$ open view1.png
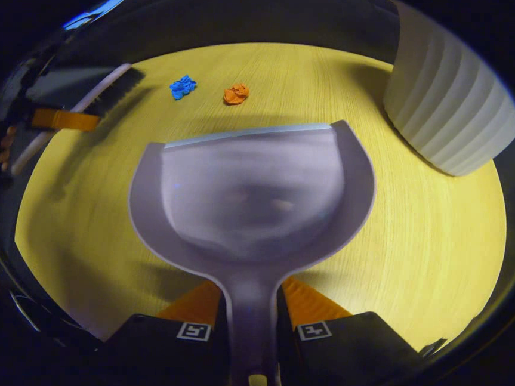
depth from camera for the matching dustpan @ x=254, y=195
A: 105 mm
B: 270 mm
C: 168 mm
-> C
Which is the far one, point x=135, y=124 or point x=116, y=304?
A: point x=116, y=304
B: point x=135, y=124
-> B
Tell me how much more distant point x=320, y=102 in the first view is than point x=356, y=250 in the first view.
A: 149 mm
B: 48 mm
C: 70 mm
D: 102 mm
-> C
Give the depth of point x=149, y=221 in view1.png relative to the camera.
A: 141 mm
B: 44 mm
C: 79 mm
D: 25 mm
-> A
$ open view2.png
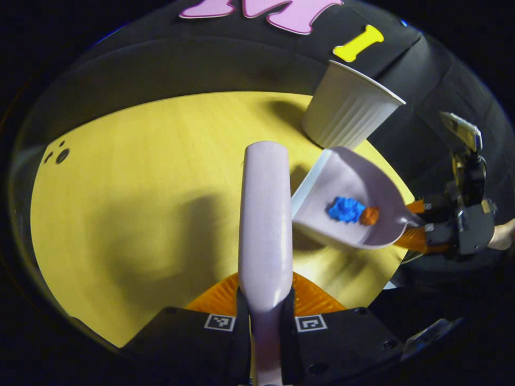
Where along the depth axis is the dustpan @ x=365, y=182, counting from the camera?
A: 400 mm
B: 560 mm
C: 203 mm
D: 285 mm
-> D
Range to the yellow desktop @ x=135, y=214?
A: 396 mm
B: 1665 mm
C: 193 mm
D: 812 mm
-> C
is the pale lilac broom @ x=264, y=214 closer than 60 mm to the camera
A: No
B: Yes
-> A
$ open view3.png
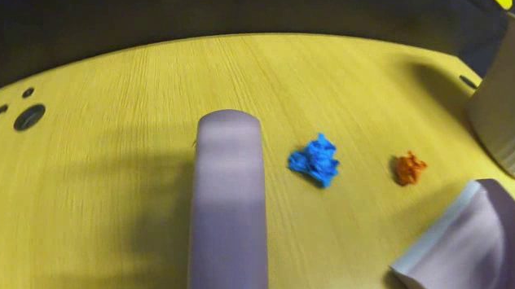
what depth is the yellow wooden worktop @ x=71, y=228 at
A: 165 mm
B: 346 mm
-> A
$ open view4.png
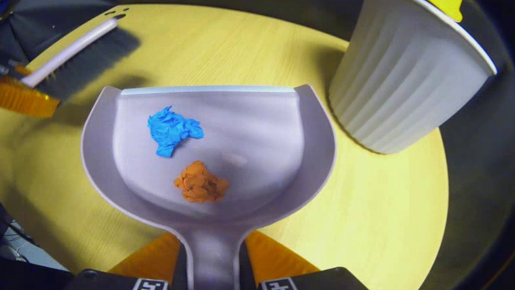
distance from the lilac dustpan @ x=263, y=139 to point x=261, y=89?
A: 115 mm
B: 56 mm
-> B
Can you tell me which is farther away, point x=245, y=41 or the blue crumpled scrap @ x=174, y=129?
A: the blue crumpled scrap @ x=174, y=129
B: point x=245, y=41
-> B
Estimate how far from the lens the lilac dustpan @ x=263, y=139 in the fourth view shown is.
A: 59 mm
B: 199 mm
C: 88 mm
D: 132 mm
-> B
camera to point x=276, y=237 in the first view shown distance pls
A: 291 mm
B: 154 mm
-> B
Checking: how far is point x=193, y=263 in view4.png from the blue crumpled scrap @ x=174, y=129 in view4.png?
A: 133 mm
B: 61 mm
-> A
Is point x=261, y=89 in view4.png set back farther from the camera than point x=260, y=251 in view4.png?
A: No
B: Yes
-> B
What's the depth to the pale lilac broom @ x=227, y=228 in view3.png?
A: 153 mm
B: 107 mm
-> B
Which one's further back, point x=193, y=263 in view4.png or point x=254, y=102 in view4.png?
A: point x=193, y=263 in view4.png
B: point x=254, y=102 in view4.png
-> B
